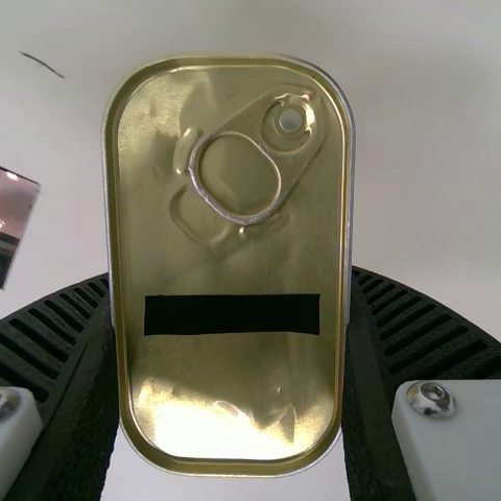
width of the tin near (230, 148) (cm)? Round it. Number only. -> 5
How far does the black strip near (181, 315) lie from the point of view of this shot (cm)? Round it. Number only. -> 9
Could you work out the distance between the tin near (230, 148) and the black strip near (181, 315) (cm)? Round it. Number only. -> 4
